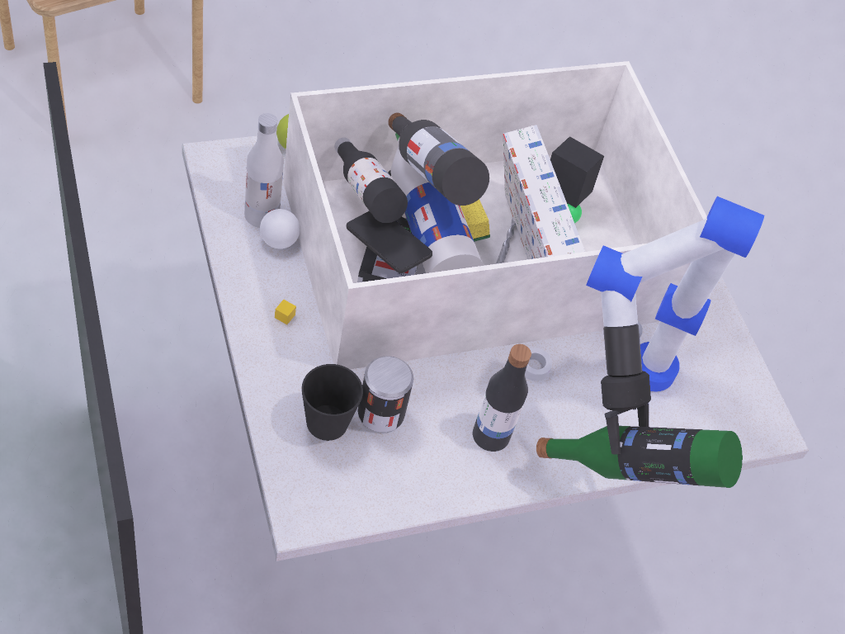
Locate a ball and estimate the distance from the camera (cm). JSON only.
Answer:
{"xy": [280, 229], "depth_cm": 212.9}

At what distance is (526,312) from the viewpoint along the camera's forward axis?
206.2 cm

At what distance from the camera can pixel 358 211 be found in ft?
7.375

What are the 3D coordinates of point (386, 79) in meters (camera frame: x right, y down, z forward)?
(-0.102, -0.672, 3.661)

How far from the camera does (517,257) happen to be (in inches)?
88.10

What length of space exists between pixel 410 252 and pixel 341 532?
438 mm

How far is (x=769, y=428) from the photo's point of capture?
2.107 meters

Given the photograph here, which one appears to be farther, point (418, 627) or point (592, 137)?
point (418, 627)

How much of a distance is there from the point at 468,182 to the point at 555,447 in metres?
0.412

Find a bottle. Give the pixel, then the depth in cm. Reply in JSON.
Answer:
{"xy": [263, 172], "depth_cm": 208.9}

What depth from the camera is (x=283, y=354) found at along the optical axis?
2057mm

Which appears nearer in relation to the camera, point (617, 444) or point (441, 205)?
point (617, 444)

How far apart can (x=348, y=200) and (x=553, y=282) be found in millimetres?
442

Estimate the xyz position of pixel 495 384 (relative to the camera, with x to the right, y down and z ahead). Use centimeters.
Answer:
(10.7, 9.9, 189.3)

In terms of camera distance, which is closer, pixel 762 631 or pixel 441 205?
pixel 441 205

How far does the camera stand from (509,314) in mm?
2054

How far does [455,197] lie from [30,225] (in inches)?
64.06

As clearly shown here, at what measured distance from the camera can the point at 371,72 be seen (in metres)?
3.670

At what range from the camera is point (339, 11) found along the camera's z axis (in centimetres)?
380.0
